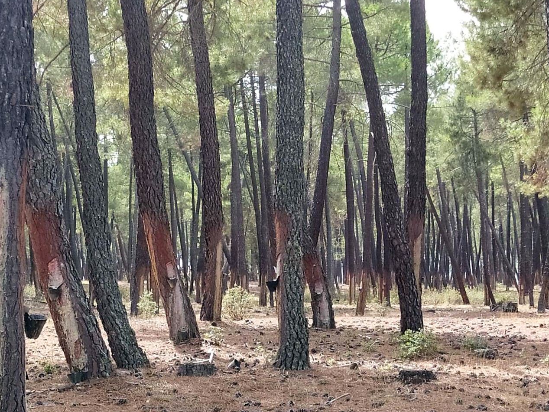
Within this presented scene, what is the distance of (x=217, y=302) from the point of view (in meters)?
11.5

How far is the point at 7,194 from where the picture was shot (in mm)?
3878

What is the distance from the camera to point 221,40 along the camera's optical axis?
43.1 ft

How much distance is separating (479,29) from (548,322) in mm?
6155

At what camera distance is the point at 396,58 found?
61.1 feet

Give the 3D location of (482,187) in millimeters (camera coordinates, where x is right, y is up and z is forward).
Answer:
(7492, 680, 21968)

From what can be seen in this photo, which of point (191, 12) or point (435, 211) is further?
point (435, 211)

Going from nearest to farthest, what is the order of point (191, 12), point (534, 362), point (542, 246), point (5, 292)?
point (5, 292) → point (534, 362) → point (191, 12) → point (542, 246)

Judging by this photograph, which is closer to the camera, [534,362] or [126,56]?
[534,362]

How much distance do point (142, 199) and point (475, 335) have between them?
5628 millimetres

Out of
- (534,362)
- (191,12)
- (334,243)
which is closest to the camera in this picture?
(534,362)

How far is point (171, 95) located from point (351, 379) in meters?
8.03

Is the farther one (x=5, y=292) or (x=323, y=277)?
(x=323, y=277)

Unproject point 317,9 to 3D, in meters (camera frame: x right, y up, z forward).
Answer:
(1.02, 4.66, 14.37)

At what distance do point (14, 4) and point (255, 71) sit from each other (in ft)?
46.4

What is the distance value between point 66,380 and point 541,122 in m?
9.97

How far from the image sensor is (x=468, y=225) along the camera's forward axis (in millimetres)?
30269

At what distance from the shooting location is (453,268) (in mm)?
18571

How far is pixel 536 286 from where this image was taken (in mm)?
33552

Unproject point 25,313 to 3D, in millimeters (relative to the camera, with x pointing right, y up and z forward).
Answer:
(-1992, -862, 4780)

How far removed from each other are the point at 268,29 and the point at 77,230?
28333 millimetres

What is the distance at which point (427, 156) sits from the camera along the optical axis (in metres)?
26.6

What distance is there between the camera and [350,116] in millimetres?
15971
